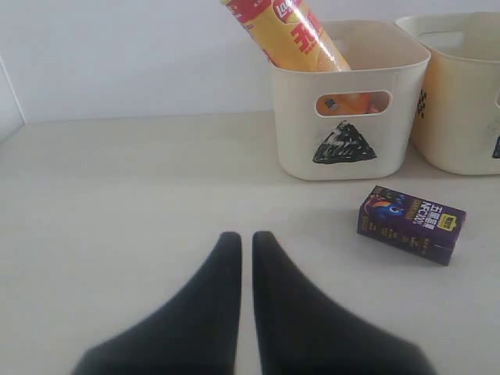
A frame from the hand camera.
<question>Which lies at the greater depth: the dark purple carton or the triangle bin?</question>
<answer>triangle bin</answer>
<question>Can you estimate how wide the dark purple carton actually is (centimetres)?</question>
<answer>5.5</answer>
<question>Along the viewing direction, how far away is the leaning yellow-orange tube (centimetres)?</question>
<answer>42.1</answer>
